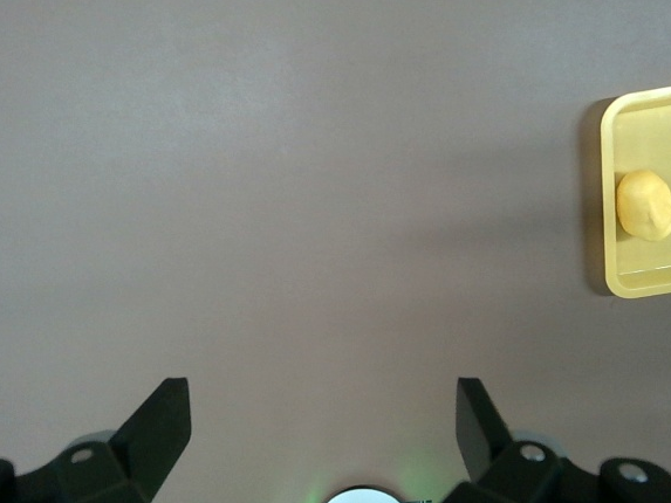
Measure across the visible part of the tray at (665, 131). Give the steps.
Real span ≈ 26.2 cm
Opposite edges: (662, 88), (662, 293)
Span in the image = 293 - 88 = 205 px
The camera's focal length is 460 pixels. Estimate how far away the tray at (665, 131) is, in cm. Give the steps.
Depth = focal length × real span / span in the image = 460 × 26.2 / 205 = 58.8 cm
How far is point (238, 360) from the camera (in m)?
0.649
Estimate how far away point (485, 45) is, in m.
0.545
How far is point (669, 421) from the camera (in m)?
0.655
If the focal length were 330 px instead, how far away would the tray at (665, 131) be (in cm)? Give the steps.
Depth = focal length × real span / span in the image = 330 × 26.2 / 205 = 42.2 cm
